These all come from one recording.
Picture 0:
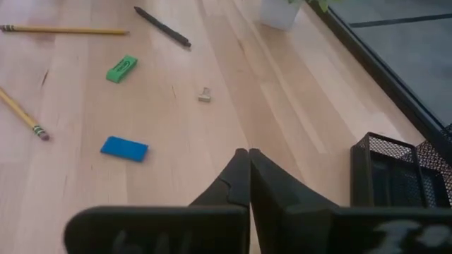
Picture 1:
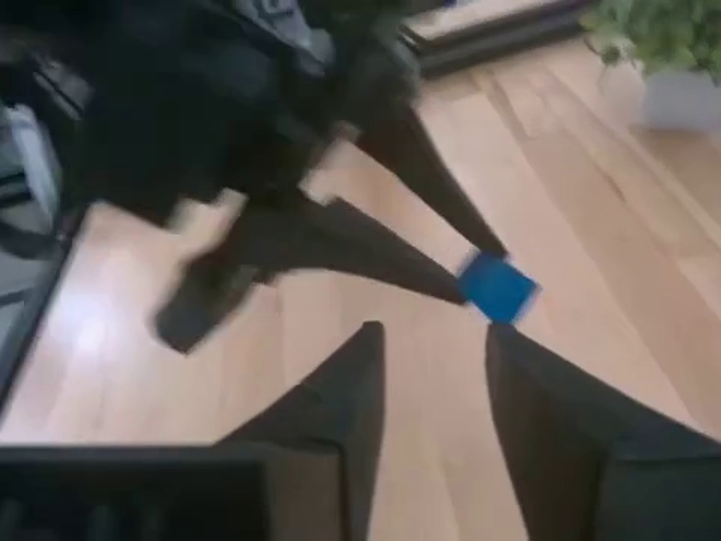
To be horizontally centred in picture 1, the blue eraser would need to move left.
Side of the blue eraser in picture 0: left.
